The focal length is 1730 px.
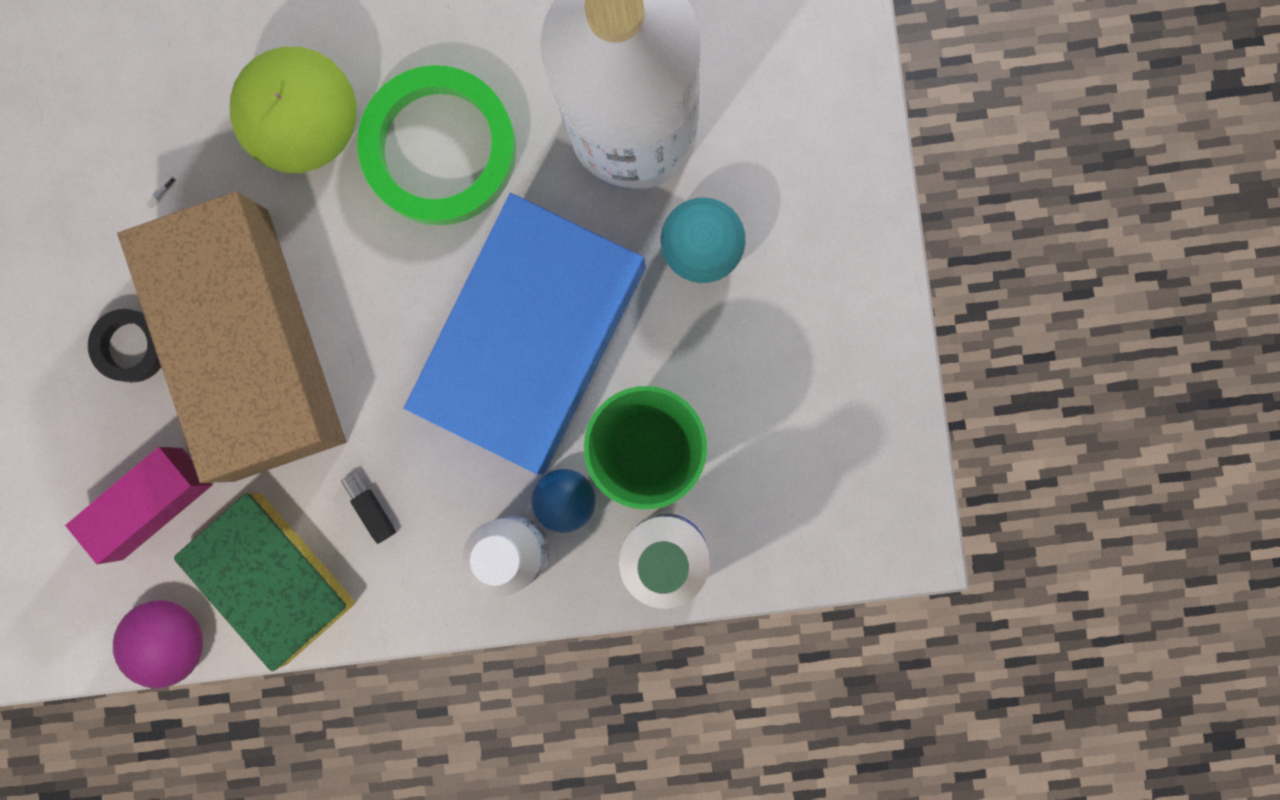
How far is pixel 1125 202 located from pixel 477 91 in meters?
0.861

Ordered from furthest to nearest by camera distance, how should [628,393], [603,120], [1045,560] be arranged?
[1045,560] > [628,393] > [603,120]

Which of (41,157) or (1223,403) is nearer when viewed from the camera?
(41,157)

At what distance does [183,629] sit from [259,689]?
0.670 meters

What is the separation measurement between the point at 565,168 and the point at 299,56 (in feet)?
0.628

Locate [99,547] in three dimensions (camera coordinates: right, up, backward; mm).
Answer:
(-352, -96, -1128)

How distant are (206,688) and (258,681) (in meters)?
0.054

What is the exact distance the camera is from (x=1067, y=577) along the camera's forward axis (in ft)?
5.778

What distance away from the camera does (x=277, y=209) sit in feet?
3.896

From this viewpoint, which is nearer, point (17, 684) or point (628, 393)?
point (628, 393)

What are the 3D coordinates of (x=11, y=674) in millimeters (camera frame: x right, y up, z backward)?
(-428, -187, -1180)

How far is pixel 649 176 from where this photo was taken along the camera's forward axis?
1133mm

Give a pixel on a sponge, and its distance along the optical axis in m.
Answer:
(264,580), 1.141 m

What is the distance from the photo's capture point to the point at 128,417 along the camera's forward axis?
1185mm

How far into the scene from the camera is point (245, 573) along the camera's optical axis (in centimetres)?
114.1

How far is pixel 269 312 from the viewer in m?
1.099

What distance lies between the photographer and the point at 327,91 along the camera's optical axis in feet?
3.681

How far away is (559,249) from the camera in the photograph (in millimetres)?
1120

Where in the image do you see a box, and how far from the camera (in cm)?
(231, 338), 109.9 cm
